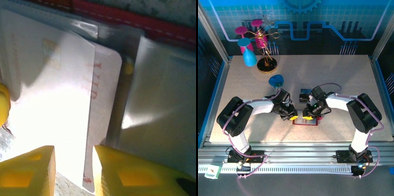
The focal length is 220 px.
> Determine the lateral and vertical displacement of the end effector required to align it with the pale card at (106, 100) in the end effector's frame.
1 cm right / 3 cm up
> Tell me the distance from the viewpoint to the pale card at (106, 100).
8 cm
